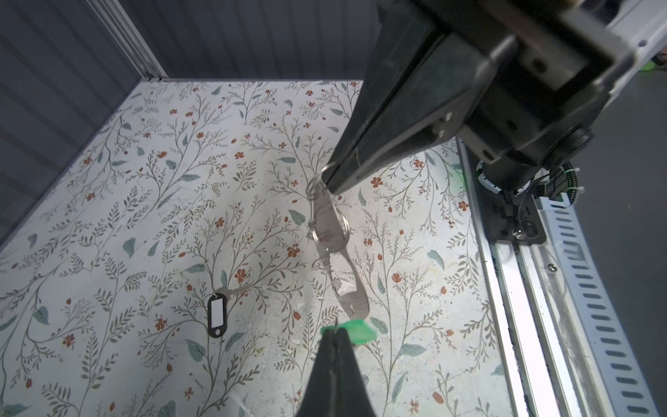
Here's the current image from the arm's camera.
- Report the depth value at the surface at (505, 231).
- Its depth is about 31.2 cm.
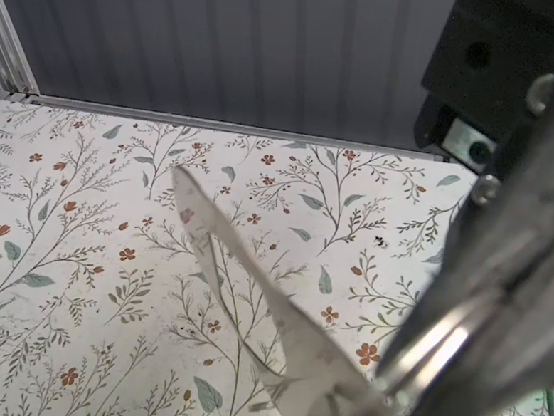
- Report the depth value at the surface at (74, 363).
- Its depth is about 39.5 cm.
